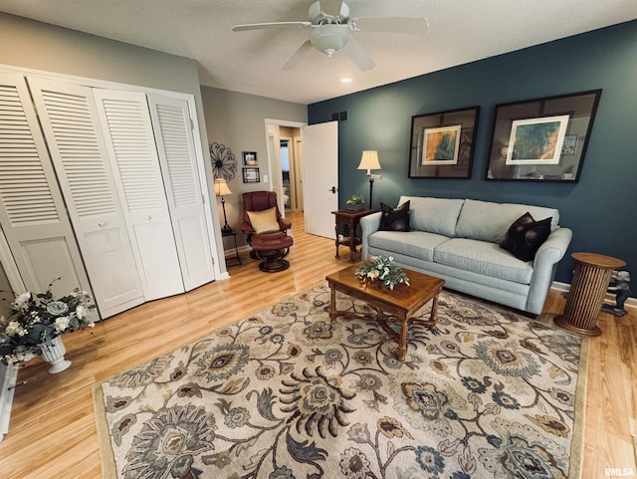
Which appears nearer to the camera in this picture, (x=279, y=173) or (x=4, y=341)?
(x=4, y=341)

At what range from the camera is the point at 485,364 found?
179 centimetres

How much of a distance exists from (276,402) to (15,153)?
8.83ft

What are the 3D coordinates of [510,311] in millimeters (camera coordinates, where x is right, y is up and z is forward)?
(1866, -698, 2441)

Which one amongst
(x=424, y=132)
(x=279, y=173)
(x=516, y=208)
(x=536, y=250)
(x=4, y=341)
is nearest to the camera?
(x=4, y=341)

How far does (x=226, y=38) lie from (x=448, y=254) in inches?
118

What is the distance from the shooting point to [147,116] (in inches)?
97.3

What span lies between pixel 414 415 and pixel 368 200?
340 centimetres

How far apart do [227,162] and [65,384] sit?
3.16 meters

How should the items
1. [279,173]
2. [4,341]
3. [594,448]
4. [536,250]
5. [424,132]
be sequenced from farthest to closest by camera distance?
1. [279,173]
2. [424,132]
3. [536,250]
4. [4,341]
5. [594,448]

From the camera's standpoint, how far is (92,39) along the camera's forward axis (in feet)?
7.04

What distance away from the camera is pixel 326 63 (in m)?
2.83

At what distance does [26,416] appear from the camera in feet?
5.03

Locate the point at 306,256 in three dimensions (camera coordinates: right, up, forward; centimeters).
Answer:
(-20, -28, 408)

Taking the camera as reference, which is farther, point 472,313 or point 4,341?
point 472,313

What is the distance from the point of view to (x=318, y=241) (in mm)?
4887

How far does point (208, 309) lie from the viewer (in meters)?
2.63

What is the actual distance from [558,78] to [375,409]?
3.49 meters

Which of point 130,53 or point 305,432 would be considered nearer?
point 305,432

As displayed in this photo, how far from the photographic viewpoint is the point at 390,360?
1835 mm

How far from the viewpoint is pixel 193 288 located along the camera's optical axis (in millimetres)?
3076

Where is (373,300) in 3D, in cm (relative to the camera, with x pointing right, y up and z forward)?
(42, -46, 191)

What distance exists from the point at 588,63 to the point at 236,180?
4325 mm
